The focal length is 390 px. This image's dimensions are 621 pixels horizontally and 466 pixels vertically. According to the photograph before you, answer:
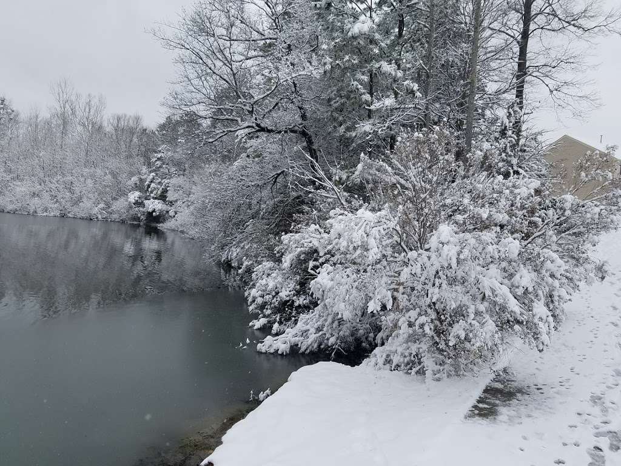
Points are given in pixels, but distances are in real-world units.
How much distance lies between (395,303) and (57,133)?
58.4 meters

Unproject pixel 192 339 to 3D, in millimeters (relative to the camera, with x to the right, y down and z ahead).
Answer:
(-2857, 2578, 9430)

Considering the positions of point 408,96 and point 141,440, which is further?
point 408,96

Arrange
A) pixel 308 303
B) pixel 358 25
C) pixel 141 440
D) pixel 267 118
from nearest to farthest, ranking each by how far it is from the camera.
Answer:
pixel 141 440
pixel 308 303
pixel 358 25
pixel 267 118

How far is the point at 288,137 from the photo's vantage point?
51.1 feet

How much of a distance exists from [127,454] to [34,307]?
24.5 ft

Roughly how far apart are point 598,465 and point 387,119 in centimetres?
1014

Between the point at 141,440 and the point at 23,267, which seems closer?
the point at 141,440

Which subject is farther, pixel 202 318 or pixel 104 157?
pixel 104 157

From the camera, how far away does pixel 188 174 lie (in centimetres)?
3512

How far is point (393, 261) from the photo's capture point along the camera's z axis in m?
6.19

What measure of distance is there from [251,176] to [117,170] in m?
34.7

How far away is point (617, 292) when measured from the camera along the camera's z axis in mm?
8516

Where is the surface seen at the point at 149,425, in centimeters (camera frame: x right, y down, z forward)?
(-240, 287, 580)

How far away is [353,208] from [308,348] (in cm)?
344

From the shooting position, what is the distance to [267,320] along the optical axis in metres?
10.5

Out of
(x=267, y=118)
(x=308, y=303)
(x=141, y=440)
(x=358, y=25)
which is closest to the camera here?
(x=141, y=440)

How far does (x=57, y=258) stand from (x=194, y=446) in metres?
15.6

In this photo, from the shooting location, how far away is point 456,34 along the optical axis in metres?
14.9

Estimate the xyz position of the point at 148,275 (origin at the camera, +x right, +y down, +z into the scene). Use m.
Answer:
(-6.63, 1.72, 15.91)

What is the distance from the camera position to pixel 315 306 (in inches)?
401

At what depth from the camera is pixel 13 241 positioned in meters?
20.6

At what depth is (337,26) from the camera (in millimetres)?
13914
